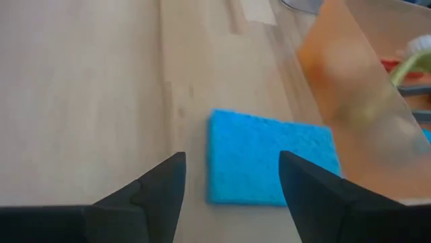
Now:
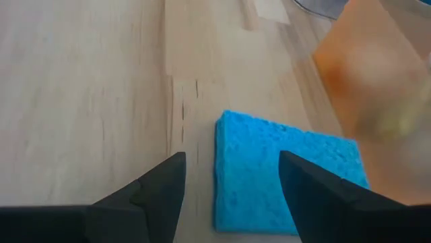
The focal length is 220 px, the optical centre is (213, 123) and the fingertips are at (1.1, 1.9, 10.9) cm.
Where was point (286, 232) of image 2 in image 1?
[271, 204]
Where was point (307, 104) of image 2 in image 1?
[290, 98]
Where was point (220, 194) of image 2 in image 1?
[212, 174]
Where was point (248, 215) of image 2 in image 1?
[236, 191]
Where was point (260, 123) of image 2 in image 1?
[244, 118]
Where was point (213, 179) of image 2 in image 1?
[206, 163]
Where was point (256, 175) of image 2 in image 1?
[241, 160]
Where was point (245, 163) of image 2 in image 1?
[231, 151]
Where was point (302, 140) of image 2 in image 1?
[280, 129]
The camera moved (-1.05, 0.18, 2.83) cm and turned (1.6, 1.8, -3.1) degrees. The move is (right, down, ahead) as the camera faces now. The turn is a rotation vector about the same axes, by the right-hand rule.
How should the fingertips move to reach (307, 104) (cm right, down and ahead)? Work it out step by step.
Match in image 1: (290, 98)
Lens distortion: small
Corrected for the turn = (290, 98) rotated by (-1.6, -1.8, 3.1) degrees = (283, 108)
Parallax in x = 283 − 307 = -24 px
Pixels from centre = 283 − 213 = 70 px
Depth = (focal length × move right − pixels from centre × move ahead) / parallax = (220 × (-1.05) − 70 × 2.83) / (-24) = (-231 − 198.1) / (-24) = -429.1 / (-24) = 17.9 cm
Right of the camera = (x − centre x) × depth / focal length = (307 − 213) × 17.9 / 220 = 7.6 cm
Down from the camera = (y − centre y) × depth / focal length = (104 − 123) × 17.9 / 220 = -1.5 cm
Offset = (right, down, depth) − fingertips = (7.6, -1.5, 17.9) − (1.1, 1.9, 10.9) = (6.5, -3.4, 7.0) cm
Between the fingers? no
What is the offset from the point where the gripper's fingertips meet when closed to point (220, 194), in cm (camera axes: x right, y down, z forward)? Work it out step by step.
Match in image 1: (212, 174)
Lens distortion: small
Corrected for the turn = (212, 174) rotated by (-1.6, -1.8, 3.1) degrees = (202, 180)
Parallax in x = 202 − 220 = -18 px
Pixels from centre = 202 − 213 = -11 px
Depth = (focal length × move right − pixels from centre × move ahead) / parallax = (220 × (-1.05) − (-11) × 2.83) / (-18) = (-231 − (-31.13)) / (-18) = -199.87 / (-18) = 11.1 cm
Right of the camera = (x − centre x) × depth / focal length = (220 − 213) × 11.1 / 220 = 0.4 cm
Down from the camera = (y − centre y) × depth / focal length = (194 − 123) × 11.1 / 220 = 3.6 cm
Offset = (right, down, depth) − fingertips = (0.4, 3.6, 11.1) − (1.1, 1.9, 10.9) = (-0.7, 1.7, 0.2) cm
Between the fingers? maybe
